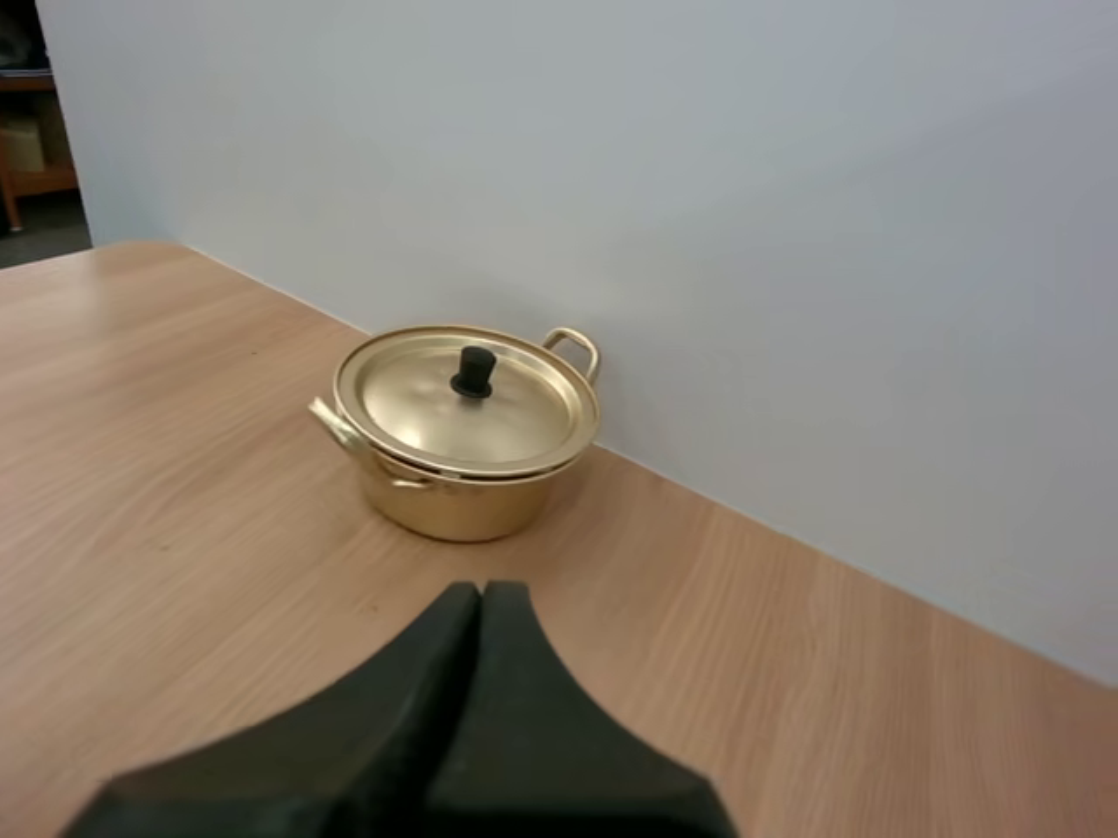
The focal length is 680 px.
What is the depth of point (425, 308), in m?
0.571
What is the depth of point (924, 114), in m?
0.358
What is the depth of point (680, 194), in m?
0.434
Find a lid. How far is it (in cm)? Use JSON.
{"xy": [460, 400], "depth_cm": 41.8}
